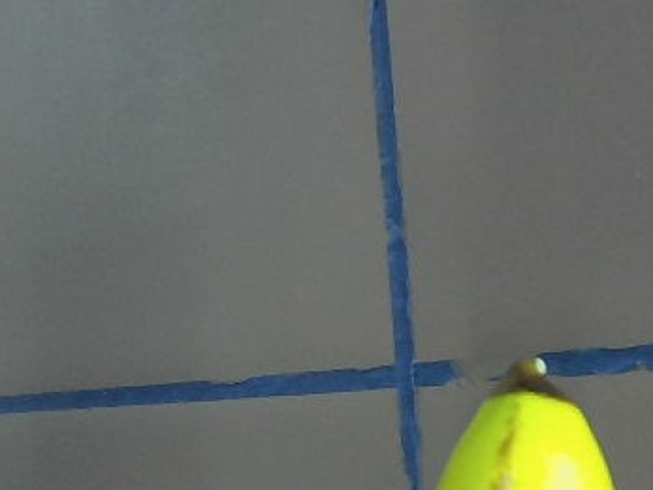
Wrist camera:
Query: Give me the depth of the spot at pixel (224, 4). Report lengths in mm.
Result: 450
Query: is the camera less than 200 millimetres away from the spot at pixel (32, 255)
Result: No
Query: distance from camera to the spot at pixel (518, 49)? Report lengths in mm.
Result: 349
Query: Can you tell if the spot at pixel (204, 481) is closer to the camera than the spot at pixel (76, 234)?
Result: Yes
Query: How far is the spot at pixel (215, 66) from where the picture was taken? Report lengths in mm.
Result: 450
